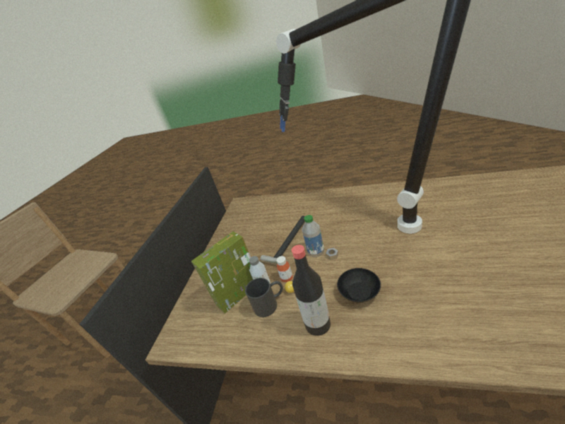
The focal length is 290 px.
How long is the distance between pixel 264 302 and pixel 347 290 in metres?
0.26

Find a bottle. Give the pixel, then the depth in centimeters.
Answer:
(312,237), 102.1 centimeters

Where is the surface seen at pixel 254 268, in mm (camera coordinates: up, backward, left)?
(-181, -937, 90)

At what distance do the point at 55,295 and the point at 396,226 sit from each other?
1.79 metres

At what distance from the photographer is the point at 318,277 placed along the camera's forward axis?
73.9 cm

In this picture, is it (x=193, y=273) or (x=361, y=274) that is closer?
(x=361, y=274)

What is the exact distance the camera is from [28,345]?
1.97 metres

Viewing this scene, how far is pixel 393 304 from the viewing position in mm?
850

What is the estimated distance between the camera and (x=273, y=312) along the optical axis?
0.92 meters

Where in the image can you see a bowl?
(359, 285)

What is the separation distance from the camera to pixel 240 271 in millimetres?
951

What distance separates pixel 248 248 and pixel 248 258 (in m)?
0.25

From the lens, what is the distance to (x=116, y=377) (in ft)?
5.34

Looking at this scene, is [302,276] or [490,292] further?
[490,292]

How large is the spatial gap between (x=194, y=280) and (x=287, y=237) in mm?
394

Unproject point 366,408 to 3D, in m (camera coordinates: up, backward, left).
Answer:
(-0.836, -1.238, -0.359)

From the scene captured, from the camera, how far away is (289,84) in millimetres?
1110

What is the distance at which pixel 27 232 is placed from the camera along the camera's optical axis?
1690mm

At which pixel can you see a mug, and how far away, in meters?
[265, 302], 0.878 meters

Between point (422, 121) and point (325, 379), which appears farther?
point (325, 379)
